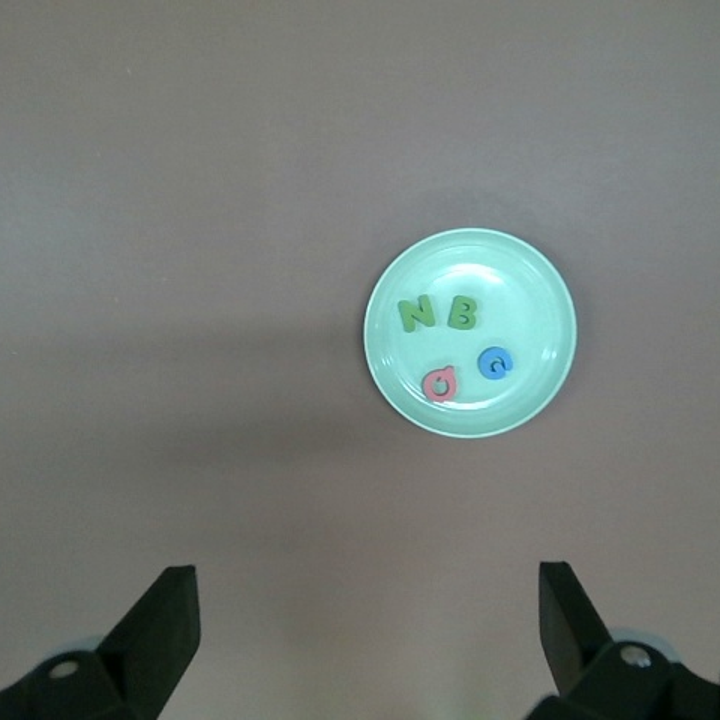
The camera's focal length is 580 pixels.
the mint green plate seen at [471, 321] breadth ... 8 inches
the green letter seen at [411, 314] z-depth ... 22 inches
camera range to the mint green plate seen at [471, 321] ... 22 inches
